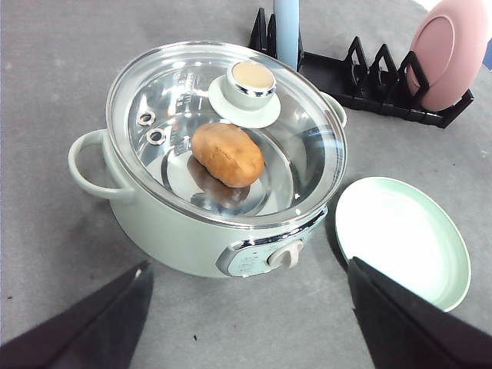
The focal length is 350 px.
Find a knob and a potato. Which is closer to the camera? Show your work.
Knob: at (286, 257), depth ≈ 33.7 cm
Potato: at (223, 147), depth ≈ 38.3 cm
Depths: 33.7 < 38.3
Answer: knob
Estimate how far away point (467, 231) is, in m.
0.558
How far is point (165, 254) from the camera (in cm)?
34.6
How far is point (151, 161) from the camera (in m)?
0.400
